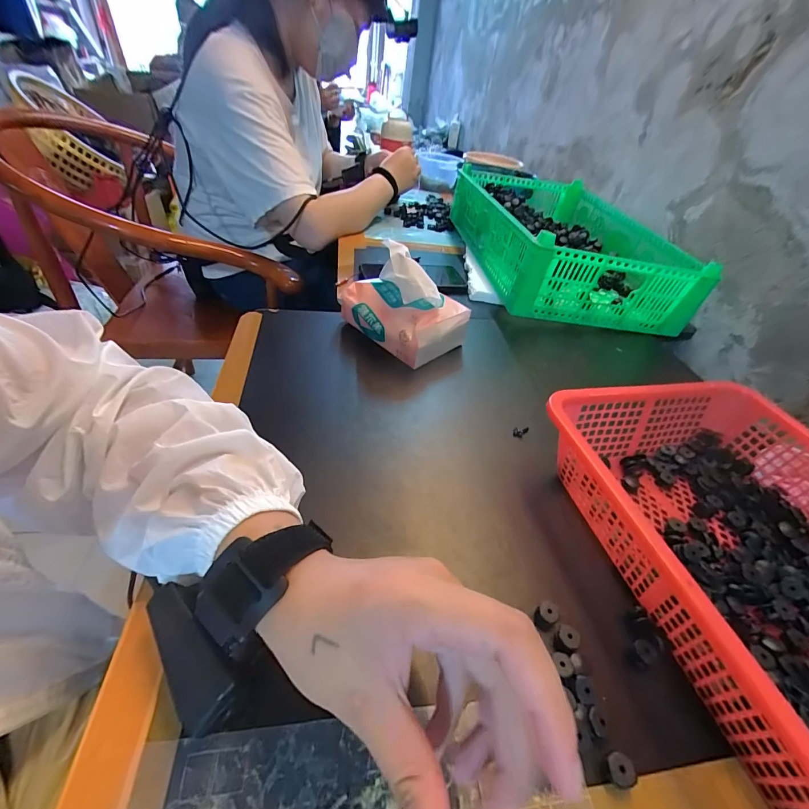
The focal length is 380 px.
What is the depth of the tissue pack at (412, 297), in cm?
45.9
